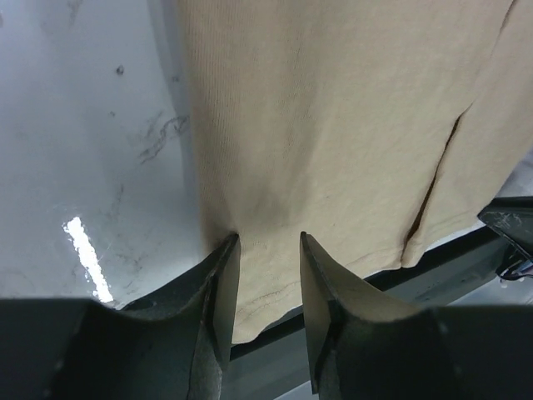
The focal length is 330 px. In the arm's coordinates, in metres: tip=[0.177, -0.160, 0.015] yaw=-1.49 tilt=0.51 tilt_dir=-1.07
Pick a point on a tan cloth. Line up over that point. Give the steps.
Tan cloth: pixel (328, 103)
Going straight down, the gripper lands at: (260, 231)
Error right in the image ≈ 0.033 m
Error up in the image ≈ 0.057 m
Image right, in the arm's axes = (cos(yaw), sin(yaw)) = (cos(-1.49), sin(-1.49)) = (0.081, -0.997)
Image up, in the arm's axes = (-sin(yaw), cos(yaw)) = (0.997, 0.081)
Move = error right * image right + error up * image up = 0.033 * (0.081, -0.997) + 0.057 * (0.997, 0.081) = (0.060, -0.028) m
New position = tip + move = (0.177, -0.160) + (0.060, -0.028) = (0.237, -0.188) m
Distance to move = sqrt(0.060^2 + (-0.028)^2) = 0.066 m
Lined up to begin with (within 0.02 m)? 0.066 >= 0.02, so no
